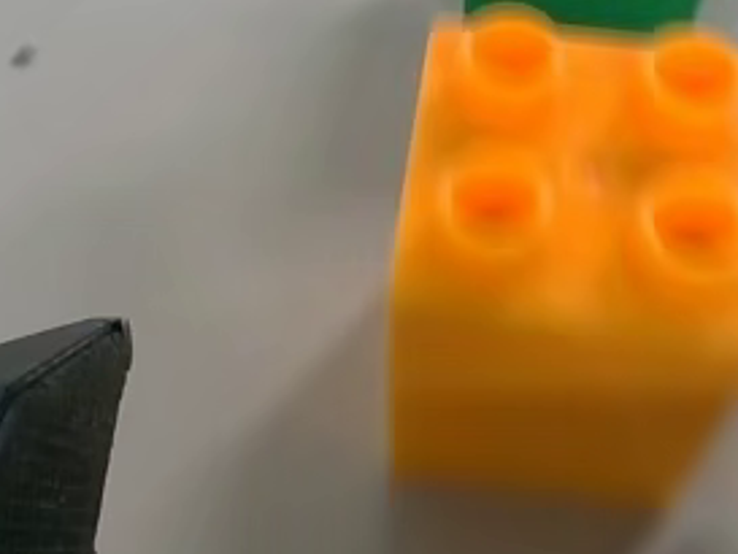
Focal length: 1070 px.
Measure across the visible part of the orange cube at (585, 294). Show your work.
Physical size ~ 4.7 cm
Edges: (562, 494), (617, 35)
Size in pixels = sqrt((617 - 562)**2 + (494 - 35)**2) = 462 px
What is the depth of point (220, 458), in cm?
11.8
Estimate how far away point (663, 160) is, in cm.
9.9
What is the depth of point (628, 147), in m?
0.099
